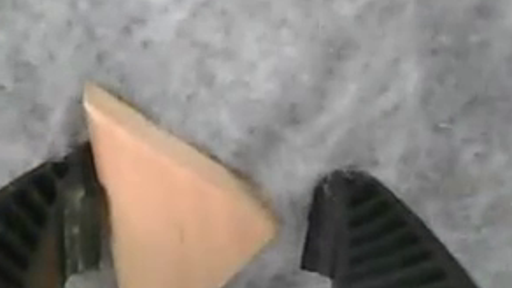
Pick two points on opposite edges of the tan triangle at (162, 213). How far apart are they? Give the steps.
Real size ≈ 2.1 cm
Edges: (108, 223), (255, 196)
Size in the image = √((255 - 108)² + (223 - 196)²) = 149 px
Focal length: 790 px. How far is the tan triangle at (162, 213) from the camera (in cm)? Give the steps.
Distance = focal length · real size / size in the image = 790 · 2.1 / 149 = 11.1 cm
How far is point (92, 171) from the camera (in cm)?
11.3
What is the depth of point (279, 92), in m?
0.111
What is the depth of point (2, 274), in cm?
9.6
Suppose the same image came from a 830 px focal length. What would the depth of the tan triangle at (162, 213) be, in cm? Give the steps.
Distance = focal length · real size / size in the image = 830 · 2.1 / 149 = 11.7 cm
